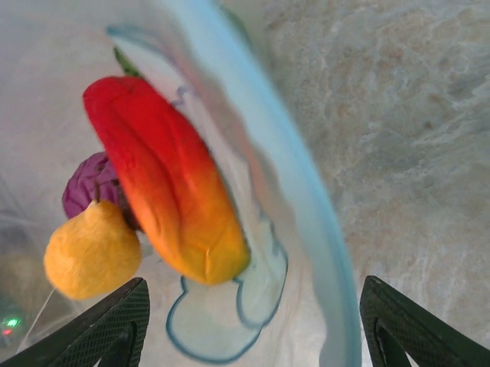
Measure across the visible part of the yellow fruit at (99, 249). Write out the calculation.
Actual span ≈ 5.3 cm
Endpoints: (53, 284), (129, 227)
Span in the image = √((129 − 53)² + (284 − 227)²) = 95 px
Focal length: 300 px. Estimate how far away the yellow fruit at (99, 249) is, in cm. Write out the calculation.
Distance = focal length × actual span ÷ span in the image = 300 × 5.3 ÷ 95 = 16.7 cm
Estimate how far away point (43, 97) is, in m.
0.405
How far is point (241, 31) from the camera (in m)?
0.263
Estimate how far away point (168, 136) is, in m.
0.146
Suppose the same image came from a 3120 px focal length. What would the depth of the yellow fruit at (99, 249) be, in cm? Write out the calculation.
Distance = focal length × actual span ÷ span in the image = 3120 × 5.3 ÷ 95 = 174.1 cm
